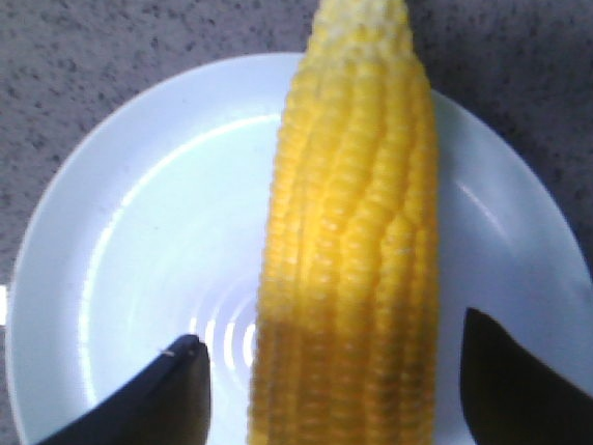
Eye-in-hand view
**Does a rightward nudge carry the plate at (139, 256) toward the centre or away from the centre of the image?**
toward the centre

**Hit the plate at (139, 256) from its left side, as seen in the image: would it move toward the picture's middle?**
yes

